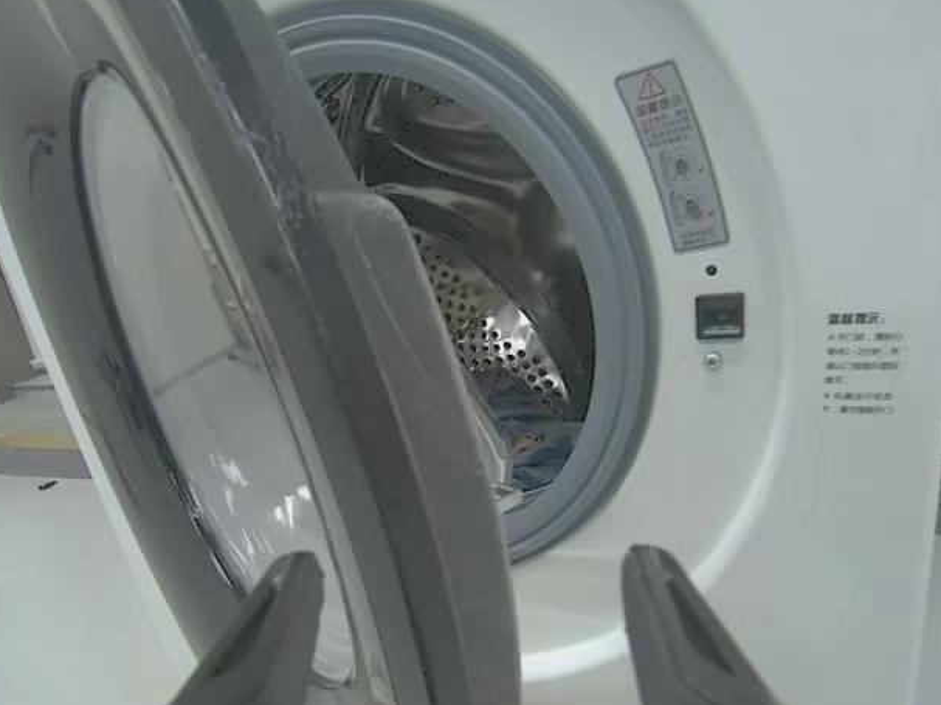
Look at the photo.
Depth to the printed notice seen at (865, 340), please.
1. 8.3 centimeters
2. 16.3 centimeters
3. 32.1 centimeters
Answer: 3. 32.1 centimeters
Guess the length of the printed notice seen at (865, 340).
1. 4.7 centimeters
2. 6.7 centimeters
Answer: 1. 4.7 centimeters
